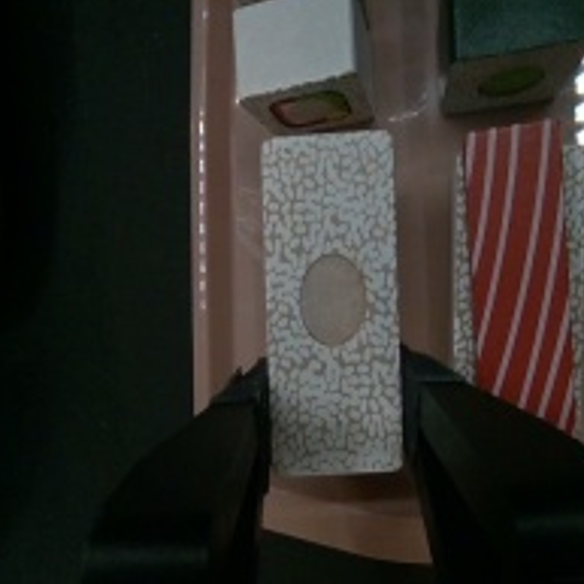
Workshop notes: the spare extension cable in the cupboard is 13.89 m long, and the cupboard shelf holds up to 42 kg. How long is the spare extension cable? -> 13.89 m
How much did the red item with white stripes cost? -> I can't tell its price from the photo.
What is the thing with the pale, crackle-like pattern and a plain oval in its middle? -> A patterned rectangular block or box
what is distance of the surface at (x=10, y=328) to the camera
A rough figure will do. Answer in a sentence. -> From the lens, the surface at (x=10, y=328) is about 22 cm away.
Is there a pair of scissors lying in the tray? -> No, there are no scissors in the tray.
